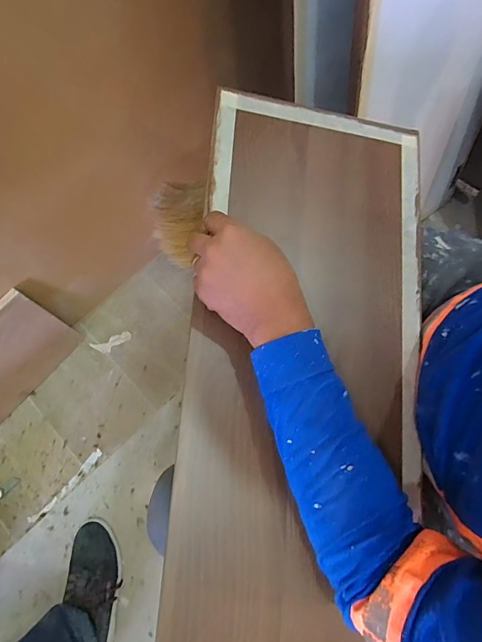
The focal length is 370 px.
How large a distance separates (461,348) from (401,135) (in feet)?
0.981

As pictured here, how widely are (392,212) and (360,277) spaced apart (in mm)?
99

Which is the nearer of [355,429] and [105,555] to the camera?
[355,429]

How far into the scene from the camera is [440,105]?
0.777 m

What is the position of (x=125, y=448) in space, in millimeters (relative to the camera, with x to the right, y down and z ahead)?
(-264, 295, 822)

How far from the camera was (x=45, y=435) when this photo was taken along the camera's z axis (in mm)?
834

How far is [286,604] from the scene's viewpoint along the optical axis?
0.338 metres

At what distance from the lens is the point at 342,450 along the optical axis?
0.308 m

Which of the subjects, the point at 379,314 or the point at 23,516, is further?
the point at 23,516

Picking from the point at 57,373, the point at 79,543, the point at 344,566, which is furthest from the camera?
the point at 57,373

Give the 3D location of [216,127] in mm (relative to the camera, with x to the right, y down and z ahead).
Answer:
(-30, -222, 458)

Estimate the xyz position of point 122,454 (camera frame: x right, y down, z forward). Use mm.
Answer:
(-268, 307, 818)

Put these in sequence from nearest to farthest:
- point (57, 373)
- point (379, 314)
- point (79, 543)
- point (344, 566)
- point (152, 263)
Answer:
1. point (344, 566)
2. point (379, 314)
3. point (79, 543)
4. point (57, 373)
5. point (152, 263)

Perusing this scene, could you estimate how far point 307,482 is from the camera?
311mm

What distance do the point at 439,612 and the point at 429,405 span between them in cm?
19.2

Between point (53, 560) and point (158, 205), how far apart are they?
2.565 feet

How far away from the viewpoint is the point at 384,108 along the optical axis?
31.31 inches

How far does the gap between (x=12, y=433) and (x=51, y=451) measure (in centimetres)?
10.4

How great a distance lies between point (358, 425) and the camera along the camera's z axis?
328mm

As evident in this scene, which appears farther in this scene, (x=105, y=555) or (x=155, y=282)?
(x=155, y=282)

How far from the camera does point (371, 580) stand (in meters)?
0.270

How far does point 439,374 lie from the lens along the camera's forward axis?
0.371 m

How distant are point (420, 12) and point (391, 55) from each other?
0.232ft
